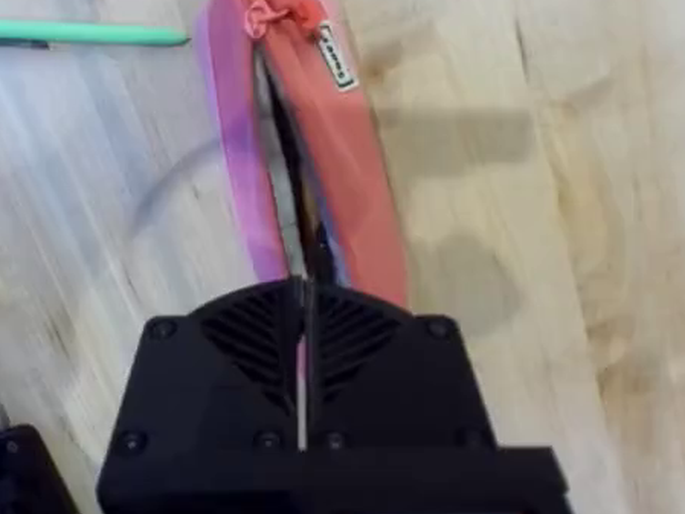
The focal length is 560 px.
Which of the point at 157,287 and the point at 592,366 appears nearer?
the point at 157,287

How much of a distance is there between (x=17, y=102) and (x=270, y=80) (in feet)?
0.61

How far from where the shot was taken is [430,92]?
33.4 centimetres

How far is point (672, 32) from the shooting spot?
1.091 feet

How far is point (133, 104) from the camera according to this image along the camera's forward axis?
327mm

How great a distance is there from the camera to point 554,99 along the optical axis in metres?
0.34

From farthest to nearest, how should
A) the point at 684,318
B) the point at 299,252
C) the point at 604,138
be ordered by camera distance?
1. the point at 684,318
2. the point at 604,138
3. the point at 299,252

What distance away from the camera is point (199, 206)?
0.35 m

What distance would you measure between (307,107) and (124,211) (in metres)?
0.16

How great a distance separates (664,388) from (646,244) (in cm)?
10.3

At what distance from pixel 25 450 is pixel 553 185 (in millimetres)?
395

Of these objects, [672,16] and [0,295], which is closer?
[672,16]

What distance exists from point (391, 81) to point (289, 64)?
0.365 ft

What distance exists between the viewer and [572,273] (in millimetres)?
369

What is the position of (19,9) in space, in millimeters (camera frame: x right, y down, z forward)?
(-190, -145, 309)

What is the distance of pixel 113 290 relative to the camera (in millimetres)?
359

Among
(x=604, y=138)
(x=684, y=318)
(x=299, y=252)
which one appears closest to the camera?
(x=299, y=252)

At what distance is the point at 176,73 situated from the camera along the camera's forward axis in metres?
0.32

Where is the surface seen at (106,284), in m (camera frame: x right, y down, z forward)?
(-0.156, 0.018, 0.358)

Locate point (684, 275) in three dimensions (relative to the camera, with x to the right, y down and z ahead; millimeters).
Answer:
(216, 11, 373)

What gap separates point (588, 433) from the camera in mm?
403

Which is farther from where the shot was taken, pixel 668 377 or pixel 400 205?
pixel 668 377

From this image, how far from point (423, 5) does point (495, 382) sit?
9.66 inches
